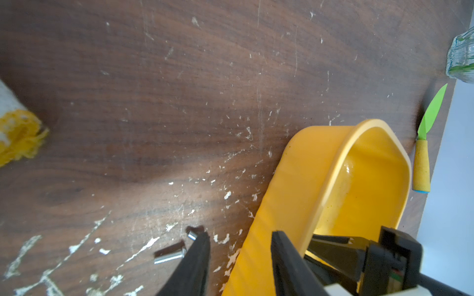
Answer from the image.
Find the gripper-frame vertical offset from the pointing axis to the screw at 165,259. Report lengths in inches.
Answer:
1.9in down
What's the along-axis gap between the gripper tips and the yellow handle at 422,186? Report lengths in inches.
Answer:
around 8.0in
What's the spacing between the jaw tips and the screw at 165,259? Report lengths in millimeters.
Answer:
around 77mm
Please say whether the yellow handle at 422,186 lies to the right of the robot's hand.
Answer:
yes
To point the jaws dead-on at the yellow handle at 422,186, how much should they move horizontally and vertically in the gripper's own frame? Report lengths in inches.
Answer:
14.7in right; 5.2in down
